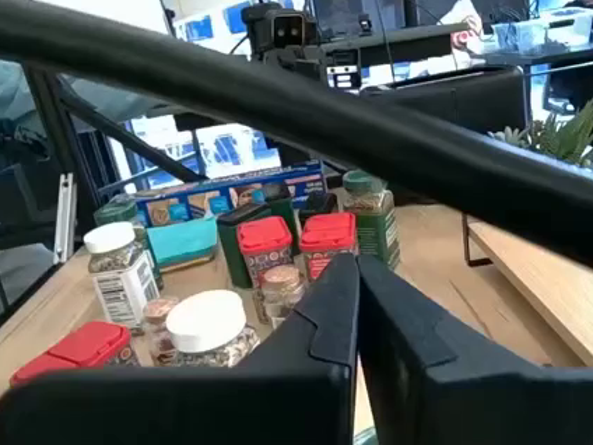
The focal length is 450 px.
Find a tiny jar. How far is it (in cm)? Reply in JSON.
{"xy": [213, 335], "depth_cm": 25.0}
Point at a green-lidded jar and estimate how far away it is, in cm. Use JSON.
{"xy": [368, 202], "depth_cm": 44.9}
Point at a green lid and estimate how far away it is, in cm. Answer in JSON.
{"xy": [126, 207], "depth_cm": 64.6}
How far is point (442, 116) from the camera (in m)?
0.624
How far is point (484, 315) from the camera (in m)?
0.386
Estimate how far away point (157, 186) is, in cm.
77.6
